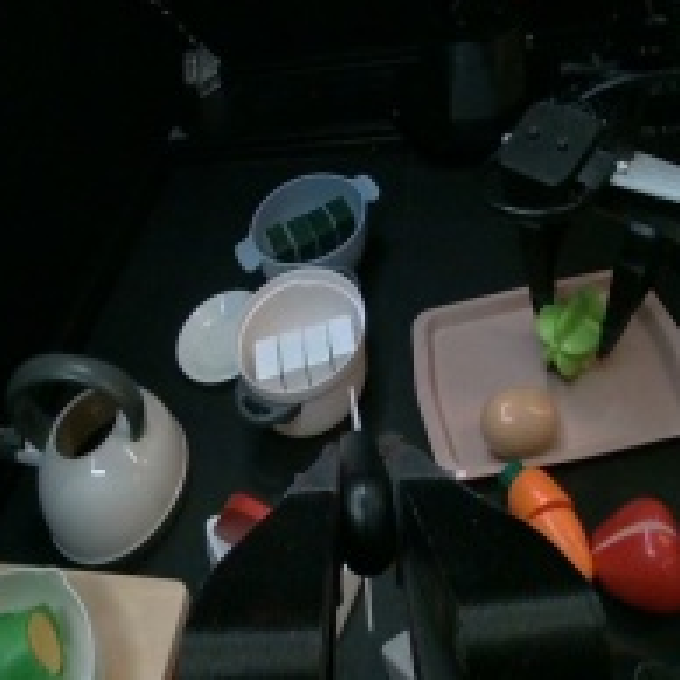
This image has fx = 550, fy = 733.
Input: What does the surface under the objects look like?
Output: The objects are on a dark, nearly black surface.
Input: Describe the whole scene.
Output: Toy food and kitchenware are spread over a dark surface, including a kettle, two pots holding blocks, and a pinkish tray with a brown egg-like object on it. A carrot and a red object lie near the tray, and part of a bowl with something green in it shows at the lower left. Black gripper jaws reach in from the bottom, and another robot gripper is at a green leafy object over the tray.
Input: Work out how far point (569, 429) is from the camera's viewpoint. Use a full sentence.
Output: The depth at point (569, 429) is 43.7 cm.
Input: Point (173, 538) — depth? Use a full sentence.
Output: Point (173, 538) is at a depth of 45.5 cm.
Input: whats closer to the camera the carrot at (545, 499) or point (103, 40)
Use a full sentence.
Output: Looking at the carrot at (545, 499) and point (103, 40), the camera sits closer to the carrot at (545, 499).
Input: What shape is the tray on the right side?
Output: The tray is a rectangle with rounded corners.
Input: Distance of point (499, 292) from the lens? Use a full sentence.
Output: The camera is separated from point (499, 292) by 54.2 cm.
